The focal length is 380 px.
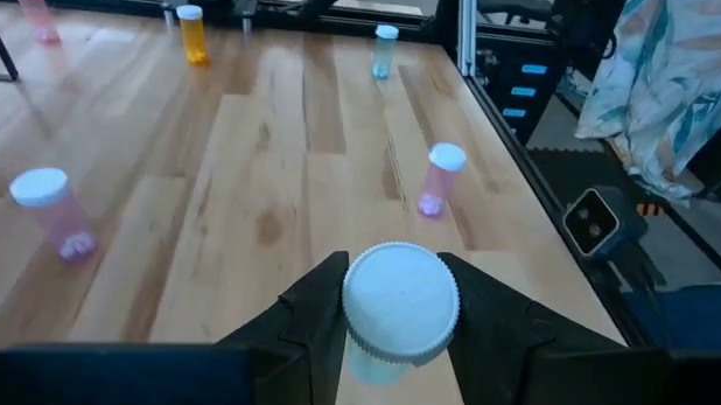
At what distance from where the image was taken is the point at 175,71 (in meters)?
0.45

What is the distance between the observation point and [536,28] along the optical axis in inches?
26.42

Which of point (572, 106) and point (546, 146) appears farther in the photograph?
point (572, 106)

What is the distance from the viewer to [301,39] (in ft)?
1.84

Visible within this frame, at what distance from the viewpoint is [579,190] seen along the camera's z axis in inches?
67.69

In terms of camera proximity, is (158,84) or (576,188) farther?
(576,188)

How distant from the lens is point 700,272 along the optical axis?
1475mm

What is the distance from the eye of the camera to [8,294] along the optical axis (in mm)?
233

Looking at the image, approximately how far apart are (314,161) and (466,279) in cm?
28.9

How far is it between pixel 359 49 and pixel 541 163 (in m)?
1.56

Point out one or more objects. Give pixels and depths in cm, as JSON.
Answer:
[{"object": "pale green medicine bottle", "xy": [396, 306], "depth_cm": 8.4}]

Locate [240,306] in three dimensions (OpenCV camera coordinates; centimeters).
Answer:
(-7.8, 6.8, 24.8)

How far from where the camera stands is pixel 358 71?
510 millimetres

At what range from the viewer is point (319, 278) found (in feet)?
0.28

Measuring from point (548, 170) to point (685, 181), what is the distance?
0.72 metres

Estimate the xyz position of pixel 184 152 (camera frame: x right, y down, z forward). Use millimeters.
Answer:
(-161, -46, 347)

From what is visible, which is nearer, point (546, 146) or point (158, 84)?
point (158, 84)

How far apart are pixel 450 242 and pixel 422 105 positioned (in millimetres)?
219
